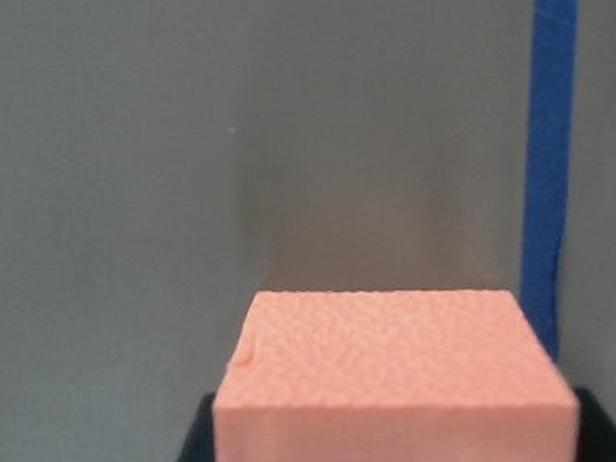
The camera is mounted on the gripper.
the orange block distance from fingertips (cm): 4.9
